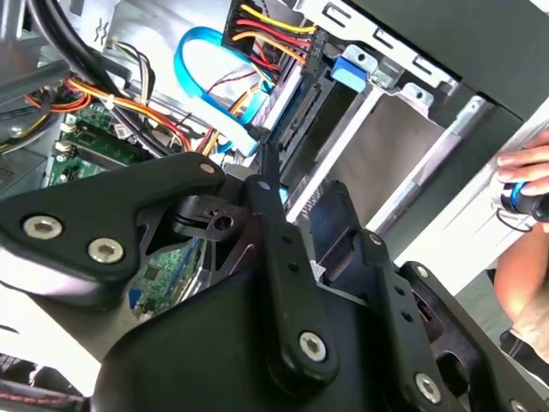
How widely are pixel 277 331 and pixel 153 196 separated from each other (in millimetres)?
47

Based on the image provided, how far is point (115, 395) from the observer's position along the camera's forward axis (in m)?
0.051

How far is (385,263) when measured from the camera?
10.9 centimetres

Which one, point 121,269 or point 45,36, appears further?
point 45,36

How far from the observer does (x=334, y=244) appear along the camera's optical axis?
5.08 inches

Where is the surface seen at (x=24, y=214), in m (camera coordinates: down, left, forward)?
(0.002, 0.049, 0.065)

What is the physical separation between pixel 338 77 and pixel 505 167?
0.293 metres

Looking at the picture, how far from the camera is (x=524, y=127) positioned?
0.342 m

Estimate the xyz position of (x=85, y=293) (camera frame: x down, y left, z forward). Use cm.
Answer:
(1.7, 3.5, 6.3)

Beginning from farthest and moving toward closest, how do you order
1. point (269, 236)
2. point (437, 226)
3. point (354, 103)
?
point (437, 226) → point (354, 103) → point (269, 236)

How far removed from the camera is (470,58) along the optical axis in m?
0.144

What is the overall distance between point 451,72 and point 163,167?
0.431 feet

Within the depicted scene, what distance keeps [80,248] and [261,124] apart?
0.142 m

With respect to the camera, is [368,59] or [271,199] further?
[368,59]

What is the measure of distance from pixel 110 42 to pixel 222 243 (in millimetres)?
224

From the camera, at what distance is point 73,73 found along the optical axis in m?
0.270

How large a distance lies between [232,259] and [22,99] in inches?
11.83

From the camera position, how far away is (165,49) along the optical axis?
11.61 inches

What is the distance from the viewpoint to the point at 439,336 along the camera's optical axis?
10.4 cm

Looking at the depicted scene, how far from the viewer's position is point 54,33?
18.1cm

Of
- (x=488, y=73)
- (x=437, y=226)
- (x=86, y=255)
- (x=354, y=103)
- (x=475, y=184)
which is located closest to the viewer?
(x=86, y=255)

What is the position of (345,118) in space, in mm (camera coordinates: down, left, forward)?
(-45, -37, 177)

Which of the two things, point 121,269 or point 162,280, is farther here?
point 162,280
